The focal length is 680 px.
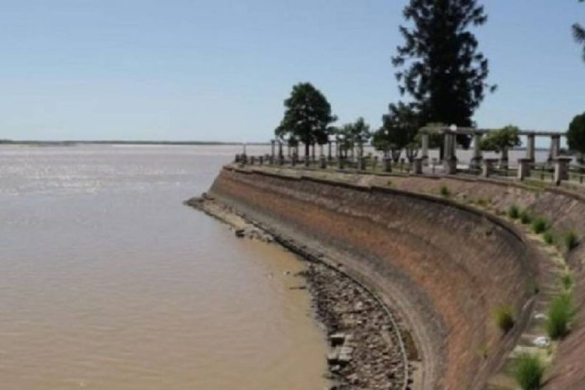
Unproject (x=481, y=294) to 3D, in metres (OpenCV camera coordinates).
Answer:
(4.34, 2.29, 15.64)

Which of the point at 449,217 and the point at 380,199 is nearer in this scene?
the point at 449,217

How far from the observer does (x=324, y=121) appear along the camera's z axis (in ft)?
241

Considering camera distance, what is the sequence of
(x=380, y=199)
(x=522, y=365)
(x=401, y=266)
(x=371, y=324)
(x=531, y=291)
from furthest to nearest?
(x=380, y=199) → (x=401, y=266) → (x=371, y=324) → (x=531, y=291) → (x=522, y=365)

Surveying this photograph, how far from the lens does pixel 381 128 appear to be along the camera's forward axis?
176 ft

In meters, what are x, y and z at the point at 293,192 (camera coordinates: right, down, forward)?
(0.04, -0.18, 41.12)

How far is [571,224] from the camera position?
51.8ft

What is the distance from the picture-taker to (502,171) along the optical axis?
89.9 ft

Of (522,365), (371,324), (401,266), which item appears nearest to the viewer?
(522,365)

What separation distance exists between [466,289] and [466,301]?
0.54 m

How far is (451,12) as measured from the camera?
44875 mm

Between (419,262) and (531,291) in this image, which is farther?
(419,262)

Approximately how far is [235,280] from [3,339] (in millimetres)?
10625

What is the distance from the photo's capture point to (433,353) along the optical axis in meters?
16.1

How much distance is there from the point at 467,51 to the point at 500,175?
19.9 metres

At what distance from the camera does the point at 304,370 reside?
1758 centimetres

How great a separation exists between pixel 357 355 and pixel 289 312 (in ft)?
19.3

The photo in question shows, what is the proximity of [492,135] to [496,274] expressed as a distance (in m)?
25.5

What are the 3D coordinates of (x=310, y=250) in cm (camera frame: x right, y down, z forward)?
(88, 267, 3303)

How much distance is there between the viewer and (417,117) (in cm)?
4728

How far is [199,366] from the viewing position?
18.0 metres

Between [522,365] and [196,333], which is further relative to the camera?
[196,333]

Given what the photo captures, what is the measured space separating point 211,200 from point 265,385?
46055 mm
